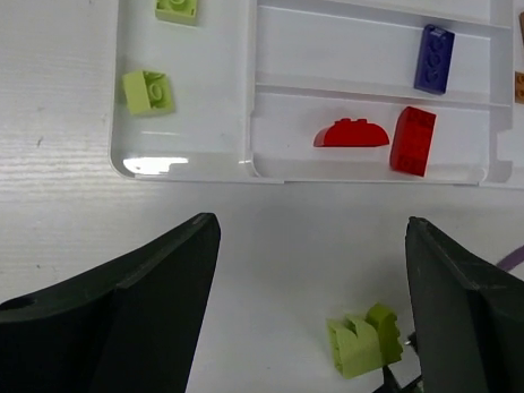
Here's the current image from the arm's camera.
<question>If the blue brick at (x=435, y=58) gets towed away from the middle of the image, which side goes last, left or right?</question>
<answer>left</answer>
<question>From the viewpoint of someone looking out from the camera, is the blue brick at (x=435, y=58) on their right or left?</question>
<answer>right</answer>
